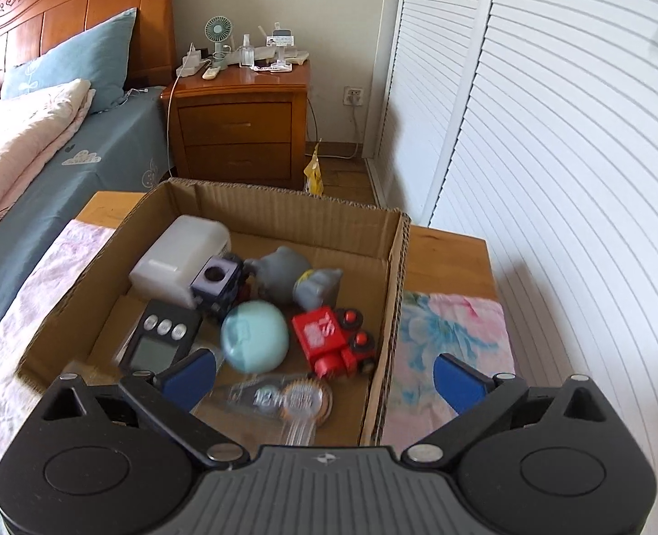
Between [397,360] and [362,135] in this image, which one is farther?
[362,135]

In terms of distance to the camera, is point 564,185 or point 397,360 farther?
point 564,185

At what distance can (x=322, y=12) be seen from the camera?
104.0 centimetres

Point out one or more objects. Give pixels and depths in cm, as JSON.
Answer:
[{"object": "desk", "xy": [447, 246], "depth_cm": 38.0}, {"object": "red toy", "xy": [333, 339], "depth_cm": 23.1}, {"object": "flowered cloth", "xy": [451, 327], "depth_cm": 29.9}, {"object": "bed", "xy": [63, 146], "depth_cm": 69.9}, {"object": "nightstand", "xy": [241, 122], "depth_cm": 99.0}]

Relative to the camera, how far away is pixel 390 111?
1.223 meters

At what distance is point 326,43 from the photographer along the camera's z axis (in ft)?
3.744

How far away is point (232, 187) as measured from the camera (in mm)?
314

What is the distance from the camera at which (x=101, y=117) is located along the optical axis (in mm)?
810

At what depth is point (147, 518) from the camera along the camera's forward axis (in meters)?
0.035

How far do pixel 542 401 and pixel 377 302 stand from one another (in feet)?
0.741

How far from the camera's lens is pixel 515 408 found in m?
0.073

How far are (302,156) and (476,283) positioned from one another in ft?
2.952

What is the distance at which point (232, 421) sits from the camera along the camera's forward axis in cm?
21.4

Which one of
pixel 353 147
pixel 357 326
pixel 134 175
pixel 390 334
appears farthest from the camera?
pixel 353 147

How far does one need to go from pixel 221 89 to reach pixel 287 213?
2.633 ft

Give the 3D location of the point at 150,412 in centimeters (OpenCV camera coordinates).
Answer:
(-4.1, 3.3, 6.5)

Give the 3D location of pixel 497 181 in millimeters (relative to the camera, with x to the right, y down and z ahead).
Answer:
(273, -141, 489)

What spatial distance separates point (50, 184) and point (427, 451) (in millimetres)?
887
